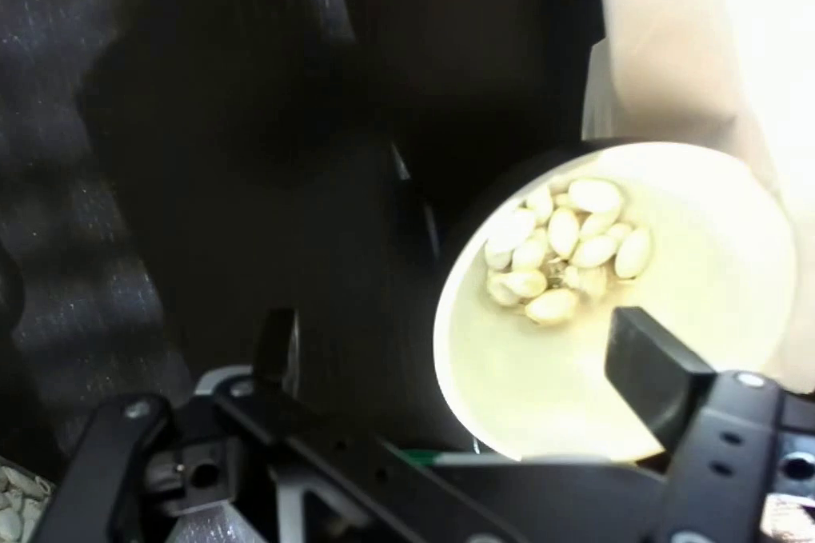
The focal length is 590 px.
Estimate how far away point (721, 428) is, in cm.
9.4
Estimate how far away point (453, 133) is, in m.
0.221
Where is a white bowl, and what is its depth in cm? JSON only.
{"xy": [532, 397], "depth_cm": 21.8}
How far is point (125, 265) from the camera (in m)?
0.234
